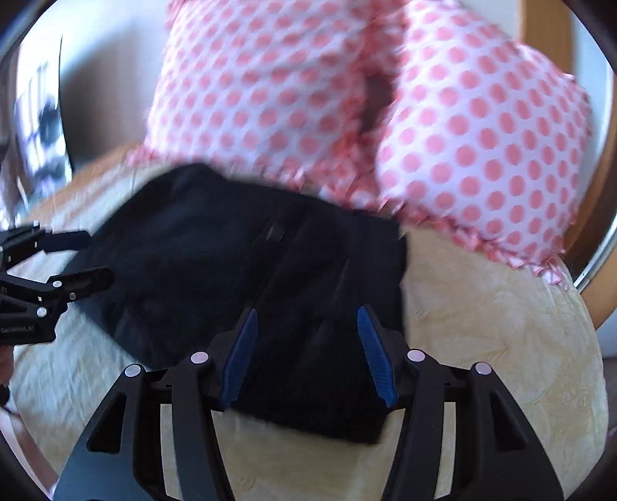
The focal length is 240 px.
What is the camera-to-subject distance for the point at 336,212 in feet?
0.711

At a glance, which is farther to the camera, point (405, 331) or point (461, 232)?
point (461, 232)

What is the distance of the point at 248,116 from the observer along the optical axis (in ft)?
0.936

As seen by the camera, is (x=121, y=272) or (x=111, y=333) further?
(x=121, y=272)

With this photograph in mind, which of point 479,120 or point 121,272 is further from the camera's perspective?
point 479,120

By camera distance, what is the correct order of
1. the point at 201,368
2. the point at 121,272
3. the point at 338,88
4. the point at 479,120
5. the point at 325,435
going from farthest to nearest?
the point at 338,88
the point at 479,120
the point at 121,272
the point at 325,435
the point at 201,368

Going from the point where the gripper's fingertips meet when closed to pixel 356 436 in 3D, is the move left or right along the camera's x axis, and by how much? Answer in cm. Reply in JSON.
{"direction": "right", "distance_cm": 2.8}

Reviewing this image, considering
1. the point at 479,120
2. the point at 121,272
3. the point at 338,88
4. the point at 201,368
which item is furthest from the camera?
the point at 338,88

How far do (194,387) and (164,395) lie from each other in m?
0.016

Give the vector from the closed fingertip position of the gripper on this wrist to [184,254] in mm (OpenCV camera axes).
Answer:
(-101, -34, 46)

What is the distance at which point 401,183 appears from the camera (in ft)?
0.901

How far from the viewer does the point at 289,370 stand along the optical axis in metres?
0.119

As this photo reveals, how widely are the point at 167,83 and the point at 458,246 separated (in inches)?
20.51

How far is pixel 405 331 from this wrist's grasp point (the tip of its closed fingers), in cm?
8.6

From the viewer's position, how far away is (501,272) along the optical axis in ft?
0.765

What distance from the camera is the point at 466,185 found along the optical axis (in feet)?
0.759

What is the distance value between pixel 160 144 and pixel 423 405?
18.98 inches

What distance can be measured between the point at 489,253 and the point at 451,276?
0.102 meters

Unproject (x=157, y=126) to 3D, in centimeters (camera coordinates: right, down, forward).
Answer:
(-26.9, -22.6, 32.1)

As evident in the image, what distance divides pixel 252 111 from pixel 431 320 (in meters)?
0.326

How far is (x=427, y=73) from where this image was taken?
201 millimetres

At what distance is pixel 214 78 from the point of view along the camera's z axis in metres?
0.271

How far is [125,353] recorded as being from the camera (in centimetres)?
11.6

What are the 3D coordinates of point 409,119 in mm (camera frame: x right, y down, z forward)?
(127, -167, 246)

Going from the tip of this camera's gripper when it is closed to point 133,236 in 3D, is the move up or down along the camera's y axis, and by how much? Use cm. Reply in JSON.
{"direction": "up", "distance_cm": 5.1}

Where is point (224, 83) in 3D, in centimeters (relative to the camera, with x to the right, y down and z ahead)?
(-12.3, -24.8, 27.0)

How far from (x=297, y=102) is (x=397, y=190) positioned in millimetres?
175
